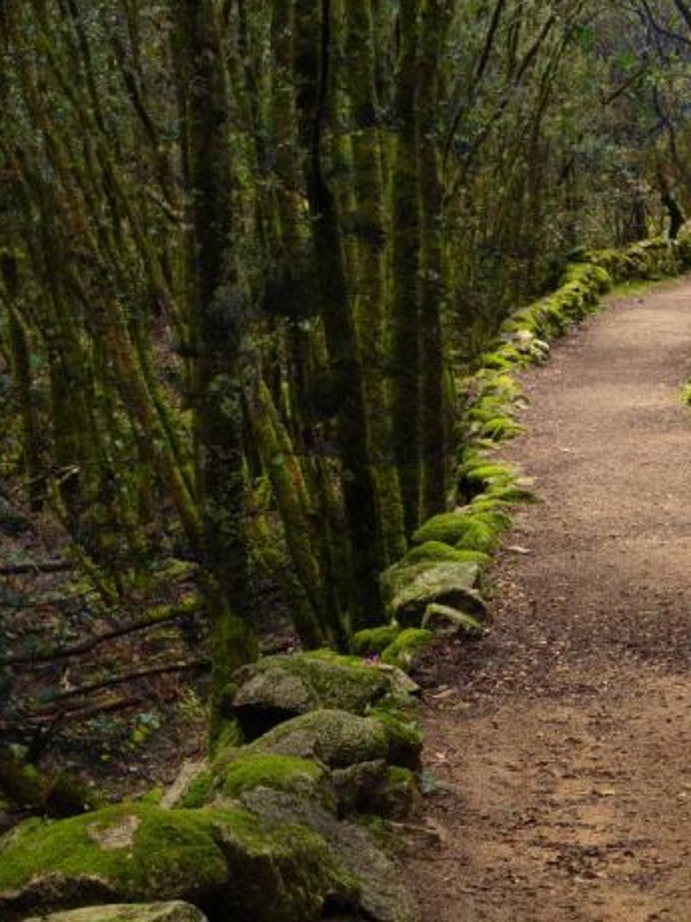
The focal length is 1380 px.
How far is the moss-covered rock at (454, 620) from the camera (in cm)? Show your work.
Endpoints: (422, 613), (487, 629)
Actual size ≈ 38.1 cm
Size in the image = √((487 − 422)² + (629 − 613)²) = 67 px
Distance = focal length × actual size ÷ size in the image = 1380 × 38.1 ÷ 67 = 784.7 cm
